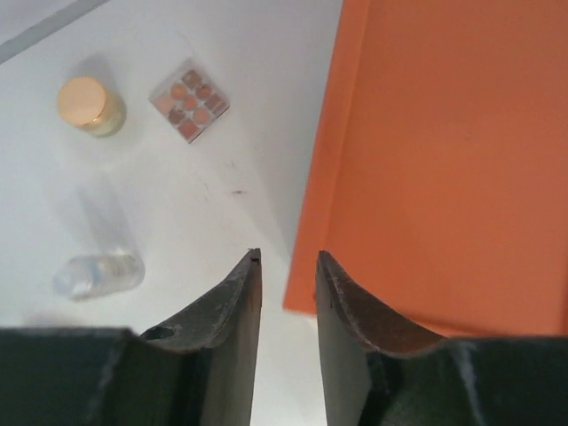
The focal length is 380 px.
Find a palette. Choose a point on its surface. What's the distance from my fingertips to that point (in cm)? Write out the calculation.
Where the fingertips would meet: at (288, 256), depth ≈ 14.9 cm
Palette: at (188, 99), depth ≈ 44.3 cm
Ahead = object depth − fingertip depth = 44.3 − 14.9 = 29.4 cm
Right of the fingertips ≈ -11.9 cm
Down from the fingertips ≈ -14.8 cm
Total distance = √(ahead² + right² + down²) = √(29.4² + (-11.9)² + (-14.8)²) = 35.0 cm
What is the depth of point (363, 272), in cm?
20.4
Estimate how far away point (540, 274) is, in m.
0.20
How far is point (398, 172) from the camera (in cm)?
20.7
